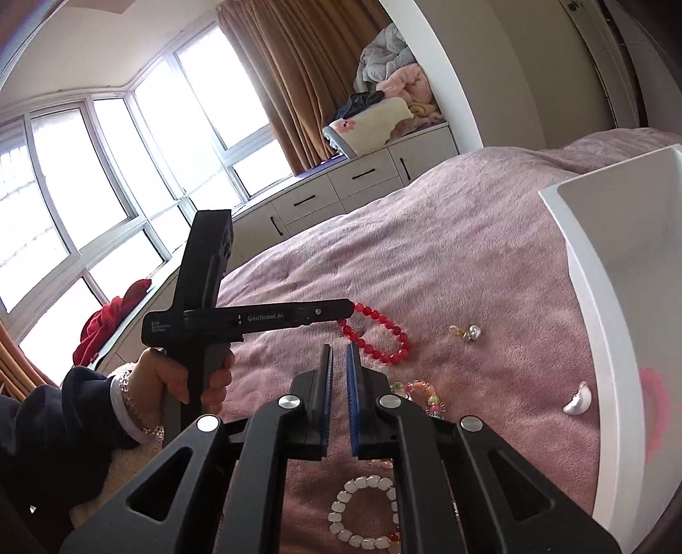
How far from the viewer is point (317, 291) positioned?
38.0 cm

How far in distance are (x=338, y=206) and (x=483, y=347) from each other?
1319mm

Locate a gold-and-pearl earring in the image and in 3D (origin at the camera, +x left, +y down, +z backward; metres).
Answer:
(467,333), at (-0.116, 0.046, -0.217)

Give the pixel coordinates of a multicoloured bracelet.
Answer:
(431, 393)

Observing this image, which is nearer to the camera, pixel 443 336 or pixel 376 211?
pixel 443 336

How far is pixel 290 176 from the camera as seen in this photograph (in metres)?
1.853

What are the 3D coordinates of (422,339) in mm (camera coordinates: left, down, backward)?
(-80, 56, -245)

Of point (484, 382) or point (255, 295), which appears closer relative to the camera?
point (484, 382)

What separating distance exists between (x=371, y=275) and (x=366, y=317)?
7.4cm

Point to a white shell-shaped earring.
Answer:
(578, 403)

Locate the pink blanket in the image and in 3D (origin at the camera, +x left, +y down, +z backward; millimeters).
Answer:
(448, 264), at (-128, -22, -295)

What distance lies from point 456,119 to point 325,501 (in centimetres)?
142.3

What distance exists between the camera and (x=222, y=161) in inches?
71.44

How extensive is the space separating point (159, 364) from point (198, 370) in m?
0.035

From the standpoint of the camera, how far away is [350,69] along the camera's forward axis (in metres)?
1.378

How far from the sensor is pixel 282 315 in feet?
0.583

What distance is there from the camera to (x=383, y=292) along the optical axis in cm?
32.0

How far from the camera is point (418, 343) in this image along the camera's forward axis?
0.801 ft

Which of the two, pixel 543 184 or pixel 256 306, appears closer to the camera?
pixel 256 306

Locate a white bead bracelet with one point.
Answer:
(365, 512)

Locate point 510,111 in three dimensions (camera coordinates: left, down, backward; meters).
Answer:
(-0.756, -0.763, -0.792)

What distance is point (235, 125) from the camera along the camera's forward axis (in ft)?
5.469

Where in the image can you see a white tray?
(597, 341)
